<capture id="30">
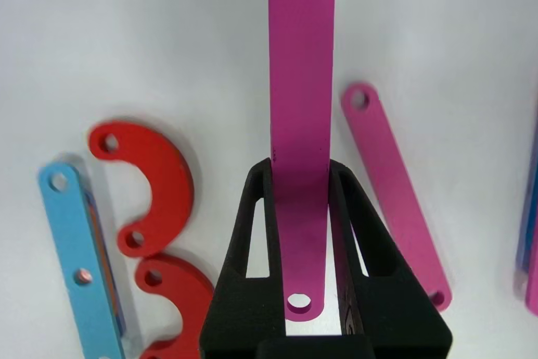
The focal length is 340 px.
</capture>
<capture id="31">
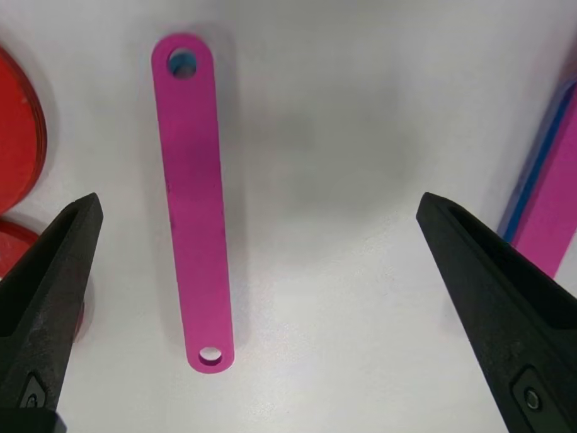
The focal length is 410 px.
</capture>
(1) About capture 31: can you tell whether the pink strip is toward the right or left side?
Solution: left
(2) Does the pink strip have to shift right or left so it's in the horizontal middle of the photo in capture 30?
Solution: left
